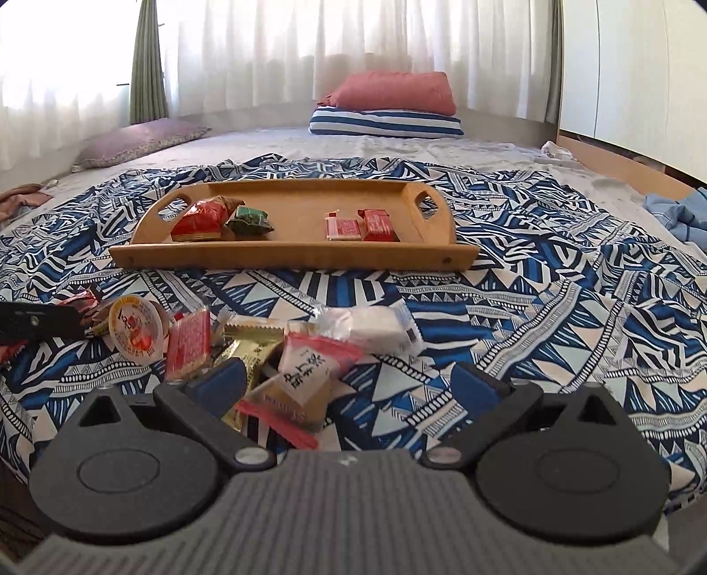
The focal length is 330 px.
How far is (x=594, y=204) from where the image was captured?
0.54 metres

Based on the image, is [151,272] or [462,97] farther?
[462,97]

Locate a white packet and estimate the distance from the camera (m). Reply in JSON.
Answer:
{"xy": [371, 327], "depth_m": 0.200}

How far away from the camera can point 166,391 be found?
0.246ft

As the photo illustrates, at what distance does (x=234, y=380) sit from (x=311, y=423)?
5.6 cm

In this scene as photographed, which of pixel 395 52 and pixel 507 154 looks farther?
pixel 395 52

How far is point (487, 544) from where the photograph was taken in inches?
1.33

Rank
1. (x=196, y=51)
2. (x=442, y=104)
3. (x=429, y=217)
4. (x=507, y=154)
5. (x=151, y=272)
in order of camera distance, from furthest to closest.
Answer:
(x=196, y=51), (x=442, y=104), (x=507, y=154), (x=429, y=217), (x=151, y=272)

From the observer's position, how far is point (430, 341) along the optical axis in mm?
214

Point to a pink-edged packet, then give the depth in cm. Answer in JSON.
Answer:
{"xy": [309, 367], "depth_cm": 16.1}

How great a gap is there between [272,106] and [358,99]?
1.894 feet

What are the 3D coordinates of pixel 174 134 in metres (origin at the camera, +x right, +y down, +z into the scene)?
(-0.875, -0.735, 1.353)

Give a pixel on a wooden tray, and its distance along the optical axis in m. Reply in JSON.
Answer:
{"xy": [292, 259], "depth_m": 0.296}

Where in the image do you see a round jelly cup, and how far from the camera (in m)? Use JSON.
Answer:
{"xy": [133, 330], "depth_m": 0.187}

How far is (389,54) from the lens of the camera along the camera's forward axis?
4.595 ft

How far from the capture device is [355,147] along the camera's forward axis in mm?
982

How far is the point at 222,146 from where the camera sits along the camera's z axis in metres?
1.10

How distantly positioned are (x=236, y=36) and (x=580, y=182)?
1.75 metres

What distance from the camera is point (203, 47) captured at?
4.460 ft

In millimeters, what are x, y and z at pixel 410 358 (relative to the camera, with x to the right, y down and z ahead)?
(37, 47, 199)

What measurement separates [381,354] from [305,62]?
5.673ft

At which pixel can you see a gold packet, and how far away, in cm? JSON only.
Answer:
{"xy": [252, 343], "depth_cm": 19.0}
